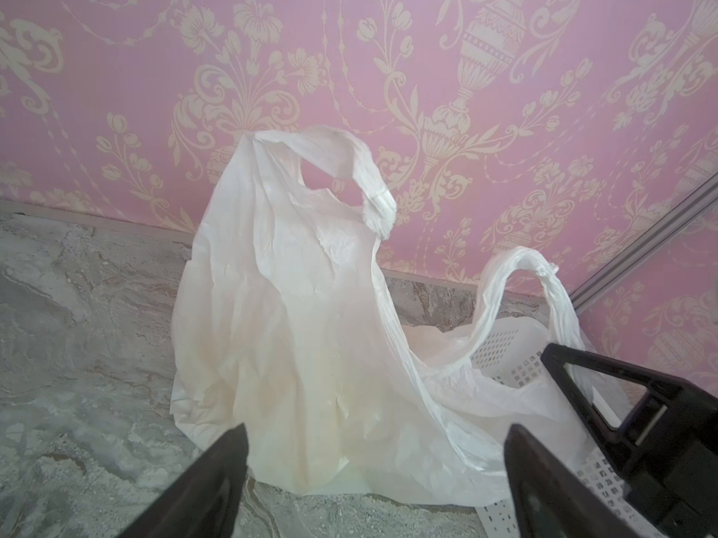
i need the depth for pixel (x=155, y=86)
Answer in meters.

About 0.392 m.

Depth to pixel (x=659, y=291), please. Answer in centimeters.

About 68.1 cm.

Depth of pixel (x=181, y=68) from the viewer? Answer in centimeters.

About 38.2 cm.

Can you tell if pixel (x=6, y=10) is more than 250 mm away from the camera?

Yes.

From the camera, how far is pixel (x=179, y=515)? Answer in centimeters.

About 6.8 cm.

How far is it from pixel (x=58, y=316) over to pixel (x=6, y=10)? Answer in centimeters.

About 29.9 cm.

